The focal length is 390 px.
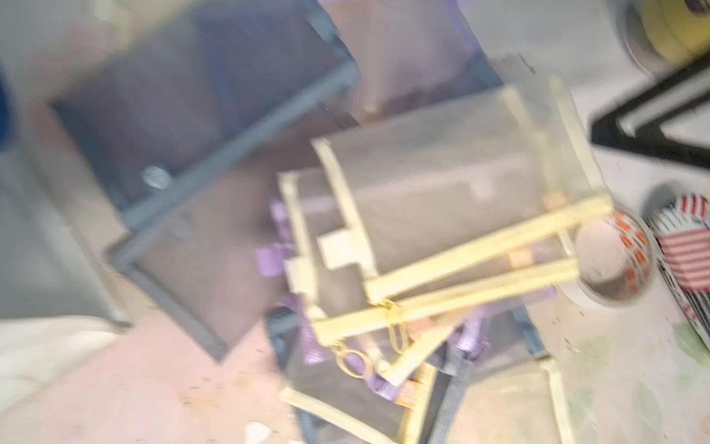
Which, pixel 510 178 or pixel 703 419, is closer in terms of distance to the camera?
pixel 510 178

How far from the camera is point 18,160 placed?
0.304 meters

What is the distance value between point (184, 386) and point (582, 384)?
355 mm

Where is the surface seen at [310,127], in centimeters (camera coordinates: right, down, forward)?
(-4.0, -7.6, 35.2)

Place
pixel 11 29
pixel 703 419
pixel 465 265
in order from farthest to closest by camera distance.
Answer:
pixel 703 419 > pixel 11 29 > pixel 465 265

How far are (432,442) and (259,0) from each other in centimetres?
37.2

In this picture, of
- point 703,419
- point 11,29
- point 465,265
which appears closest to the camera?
point 465,265

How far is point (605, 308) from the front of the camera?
364mm

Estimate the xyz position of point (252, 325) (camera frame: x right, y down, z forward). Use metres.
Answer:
(-0.085, 0.082, 0.317)

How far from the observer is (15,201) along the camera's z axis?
300 mm

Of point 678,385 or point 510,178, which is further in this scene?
point 678,385

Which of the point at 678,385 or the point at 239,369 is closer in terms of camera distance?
the point at 239,369

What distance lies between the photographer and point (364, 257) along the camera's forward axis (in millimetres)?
271

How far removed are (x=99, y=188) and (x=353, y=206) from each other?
0.206 meters

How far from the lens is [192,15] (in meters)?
0.325

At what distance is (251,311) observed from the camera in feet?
1.046

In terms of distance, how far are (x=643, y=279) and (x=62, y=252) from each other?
1.652ft

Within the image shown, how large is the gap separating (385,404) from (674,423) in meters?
0.290

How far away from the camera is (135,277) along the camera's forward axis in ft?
0.997

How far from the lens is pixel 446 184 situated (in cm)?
29.9

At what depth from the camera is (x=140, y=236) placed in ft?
1.003

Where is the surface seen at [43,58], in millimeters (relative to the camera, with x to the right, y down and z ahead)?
(-255, -124, 324)

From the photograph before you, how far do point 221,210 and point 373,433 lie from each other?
215 mm
